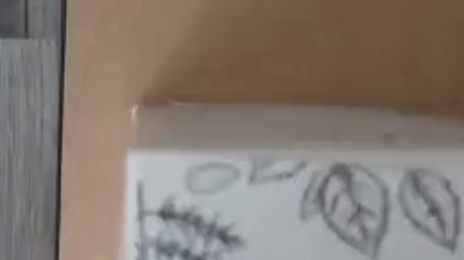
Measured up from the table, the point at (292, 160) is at 0.181 m.
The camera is 0.294 m above the table.
